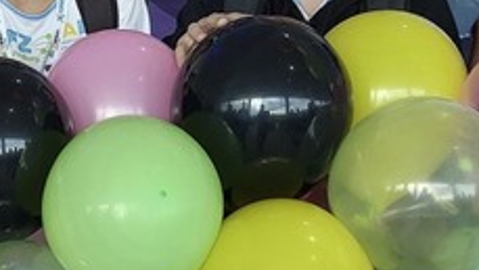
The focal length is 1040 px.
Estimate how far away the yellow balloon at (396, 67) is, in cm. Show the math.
Endpoints: (345, 73), (457, 47)
Physical size ≈ 14.9 cm
Size in pixels = √((457 - 345)² + (73 - 47)²) = 115 px
Depth = focal length · physical size / size in pixels = 1040 · 14.9 / 115 = 134.7 cm
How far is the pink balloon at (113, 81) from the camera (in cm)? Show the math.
Endpoints: (47, 74), (179, 74)
Physical size ≈ 17.0 cm
Size in pixels = 179 - 47 = 132 px
Depth = focal length · physical size / size in pixels = 1040 · 17.0 / 132 = 133.9 cm
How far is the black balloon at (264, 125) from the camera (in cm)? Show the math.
Endpoints: (247, 16), (246, 205)
Physical size ≈ 21.8 cm
Size in pixels = √((247 - 246)² + (205 - 16)²) = 189 px
Depth = focal length · physical size / size in pixels = 1040 · 21.8 / 189 = 120.0 cm
